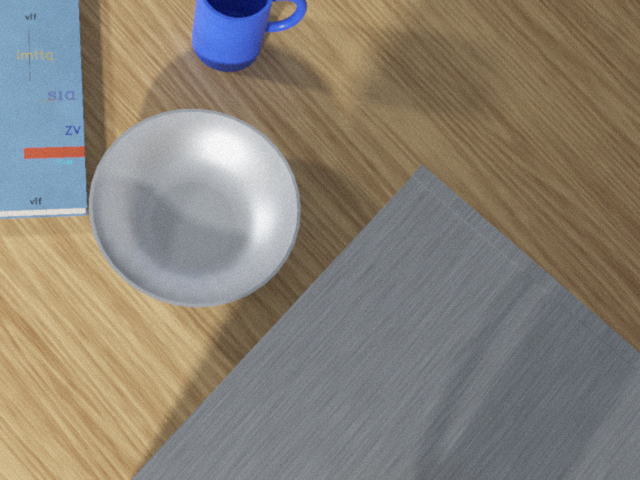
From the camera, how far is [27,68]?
104.0 cm

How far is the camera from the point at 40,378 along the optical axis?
975 mm

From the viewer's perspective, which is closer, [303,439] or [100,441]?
[303,439]

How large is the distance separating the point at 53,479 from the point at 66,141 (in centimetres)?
29.8

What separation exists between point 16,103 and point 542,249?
50.9 centimetres

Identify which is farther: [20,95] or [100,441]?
[20,95]

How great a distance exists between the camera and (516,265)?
779mm

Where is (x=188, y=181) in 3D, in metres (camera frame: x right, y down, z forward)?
(-0.121, -0.054, 1.049)

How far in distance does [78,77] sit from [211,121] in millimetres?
131

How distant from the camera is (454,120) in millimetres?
1119

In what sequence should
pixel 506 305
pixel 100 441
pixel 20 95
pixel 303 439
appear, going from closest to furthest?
1. pixel 303 439
2. pixel 506 305
3. pixel 100 441
4. pixel 20 95

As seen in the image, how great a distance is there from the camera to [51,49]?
105.0 cm

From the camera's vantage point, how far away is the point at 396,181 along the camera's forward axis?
108.8 cm

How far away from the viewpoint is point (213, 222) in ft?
3.414

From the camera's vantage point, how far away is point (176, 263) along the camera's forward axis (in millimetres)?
1022

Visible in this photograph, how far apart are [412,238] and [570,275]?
1.186 ft

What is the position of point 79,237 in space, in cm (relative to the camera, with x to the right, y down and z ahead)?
(-21.5, -0.2, 102.0)

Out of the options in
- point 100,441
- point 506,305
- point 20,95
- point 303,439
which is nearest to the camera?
point 303,439

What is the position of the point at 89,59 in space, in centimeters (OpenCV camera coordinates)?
(-21.8, -17.1, 107.5)

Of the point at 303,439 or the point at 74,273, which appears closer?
the point at 303,439

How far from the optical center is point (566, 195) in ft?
3.652

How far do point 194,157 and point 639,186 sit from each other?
0.441m

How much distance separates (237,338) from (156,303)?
0.078 meters
